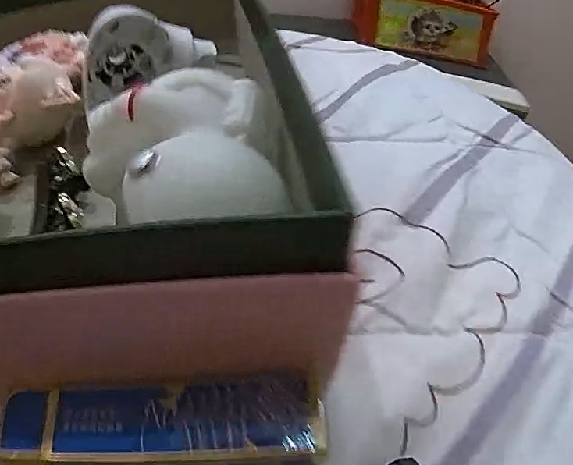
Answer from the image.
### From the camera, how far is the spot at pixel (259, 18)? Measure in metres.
The camera is 0.168 m from the spot at pixel (259, 18).

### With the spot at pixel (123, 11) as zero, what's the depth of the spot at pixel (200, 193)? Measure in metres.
Estimated -0.062 m.

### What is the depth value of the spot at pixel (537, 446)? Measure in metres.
The depth is 0.111 m.

